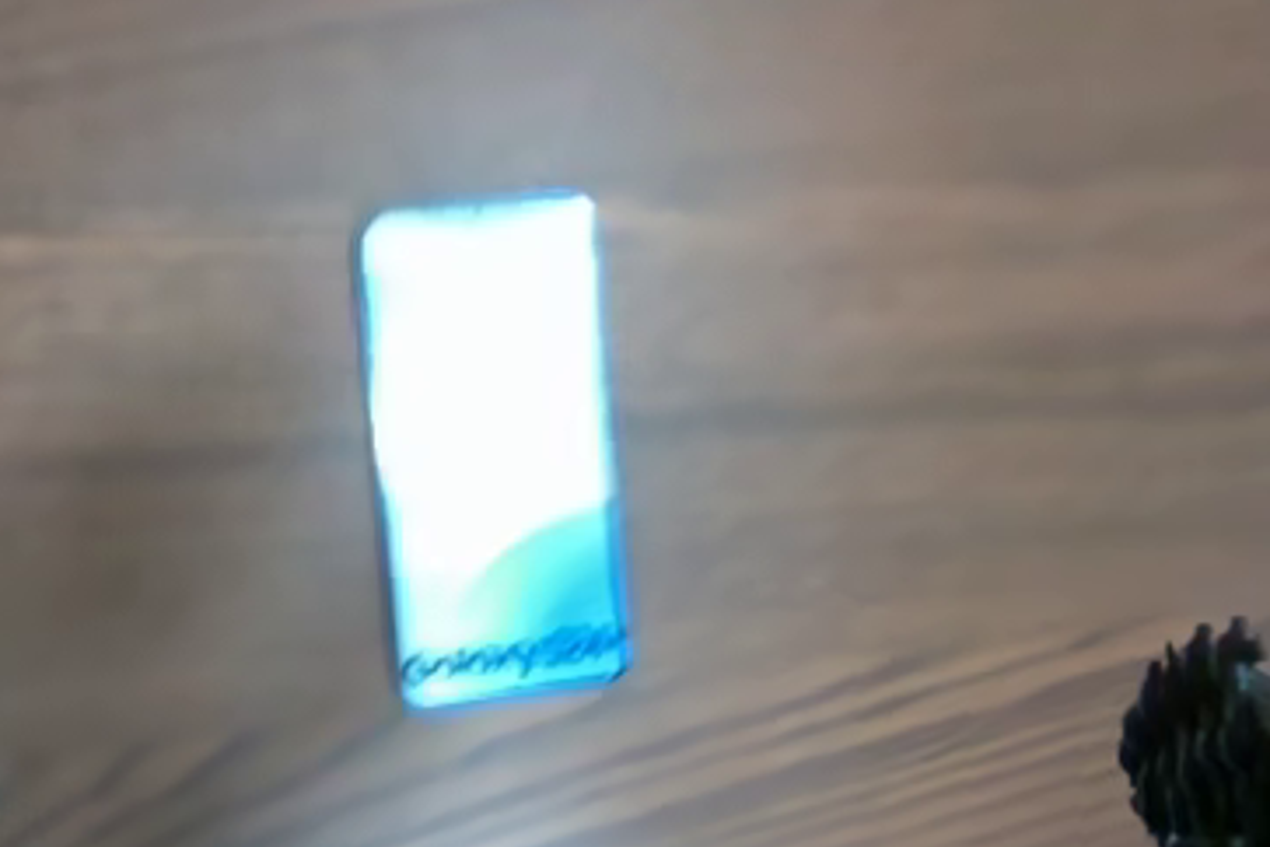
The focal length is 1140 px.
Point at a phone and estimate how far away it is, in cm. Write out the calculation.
Position in the image: (477, 271)
Edges: (472, 200), (514, 695)
Size in the image = sqrt((514 - 472)^2 + (695 - 200)^2) = 497 px
Actual size: about 16.2 cm
Distance = focal length * actual size / size in the image = 1140 * 16.2 / 497 = 37.2 cm
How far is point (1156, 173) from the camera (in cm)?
42.4
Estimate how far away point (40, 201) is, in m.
0.359
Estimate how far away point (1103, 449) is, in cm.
41.2
